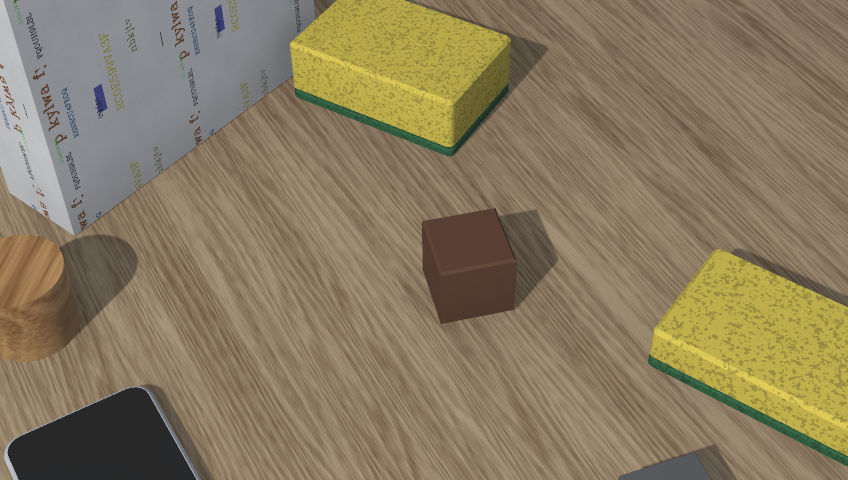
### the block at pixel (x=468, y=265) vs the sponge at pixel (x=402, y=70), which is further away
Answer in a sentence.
Of the block at pixel (x=468, y=265) and the sponge at pixel (x=402, y=70), the more distant from the viewpoint is the sponge.

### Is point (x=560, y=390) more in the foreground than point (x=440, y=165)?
yes

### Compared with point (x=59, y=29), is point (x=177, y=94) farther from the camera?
yes

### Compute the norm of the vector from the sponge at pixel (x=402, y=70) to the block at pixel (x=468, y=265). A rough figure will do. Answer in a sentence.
The real-world distance between the sponge at pixel (x=402, y=70) and the block at pixel (x=468, y=265) is approximately 0.15m.

